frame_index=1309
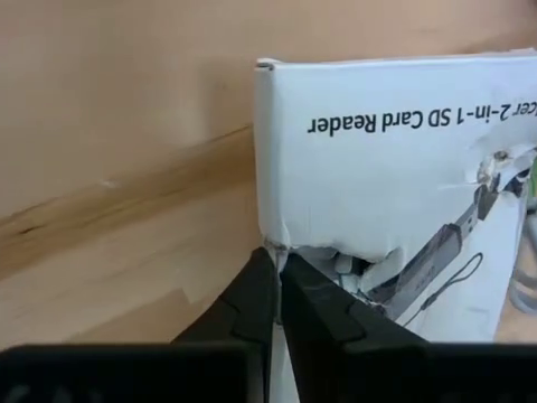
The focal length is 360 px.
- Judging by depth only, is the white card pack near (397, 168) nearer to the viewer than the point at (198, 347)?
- Nope.
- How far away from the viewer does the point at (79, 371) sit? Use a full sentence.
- Along the camera's viewing axis, the point at (79, 371) is 3.3 cm out.
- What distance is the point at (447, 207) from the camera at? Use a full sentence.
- The range from the camera to the point at (447, 207) is 11.9 cm.
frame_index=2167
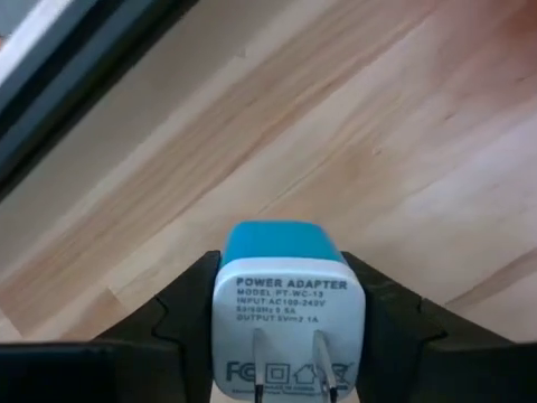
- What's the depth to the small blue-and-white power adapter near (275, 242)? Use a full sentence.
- The camera's distance to the small blue-and-white power adapter near (275, 242) comes out to 9.1 cm.
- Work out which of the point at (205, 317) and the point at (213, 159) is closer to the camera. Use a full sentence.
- Looking at the point at (205, 317) and the point at (213, 159), the camera sits closer to the point at (205, 317).
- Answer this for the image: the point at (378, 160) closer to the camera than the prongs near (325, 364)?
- Nope.
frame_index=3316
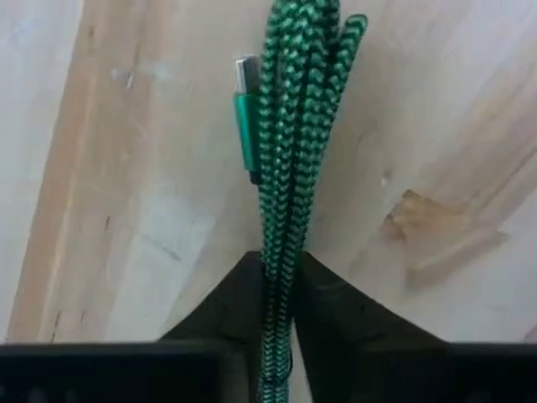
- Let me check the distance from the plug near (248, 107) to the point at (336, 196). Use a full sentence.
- The segment joining the plug near (248, 107) and the point at (336, 196) has a length of 3.4 cm.
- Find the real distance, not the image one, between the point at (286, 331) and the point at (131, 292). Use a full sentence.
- Measured point to point, the point at (286, 331) and the point at (131, 292) are 4.6 cm apart.
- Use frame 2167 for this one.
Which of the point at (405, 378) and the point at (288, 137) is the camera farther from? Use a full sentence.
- Of the point at (405, 378) and the point at (288, 137), the camera is farther from the point at (288, 137).
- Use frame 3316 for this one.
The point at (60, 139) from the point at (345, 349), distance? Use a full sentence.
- A straight line from the point at (60, 139) to the point at (345, 349) would be 7.4 cm long.
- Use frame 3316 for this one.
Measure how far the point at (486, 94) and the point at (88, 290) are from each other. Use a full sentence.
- Measured in 3D, the distance from the point at (486, 94) to the point at (88, 290) is 11.6 cm.
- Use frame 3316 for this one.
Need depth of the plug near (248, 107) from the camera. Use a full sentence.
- The plug near (248, 107) lies at roughly 8.2 cm from the camera.
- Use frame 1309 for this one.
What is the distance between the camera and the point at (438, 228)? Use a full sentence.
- The image puts the point at (438, 228) at a depth of 11.9 cm.
